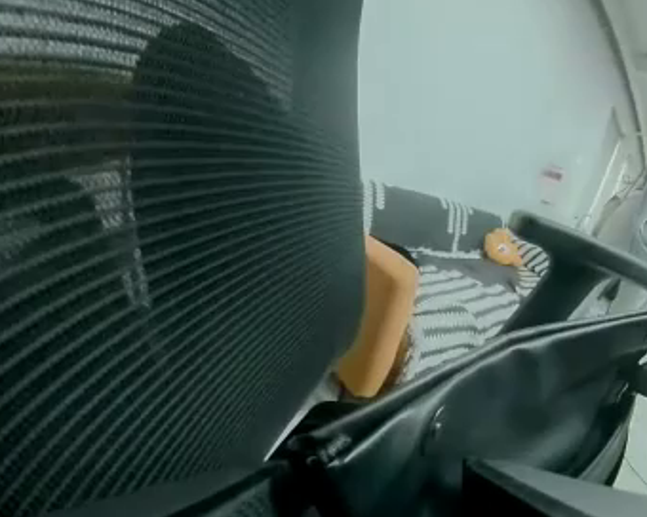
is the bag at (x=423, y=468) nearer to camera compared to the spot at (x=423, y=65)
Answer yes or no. Yes.
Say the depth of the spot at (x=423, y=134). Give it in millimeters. Approximately 1385 mm.
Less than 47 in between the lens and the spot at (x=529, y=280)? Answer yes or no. No.
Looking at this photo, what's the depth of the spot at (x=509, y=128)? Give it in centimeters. Approximately 163.0 cm.
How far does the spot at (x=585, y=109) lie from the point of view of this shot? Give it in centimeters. Approximately 197.7 cm.
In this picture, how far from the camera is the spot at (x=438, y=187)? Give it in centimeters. Approximately 155.9 cm.
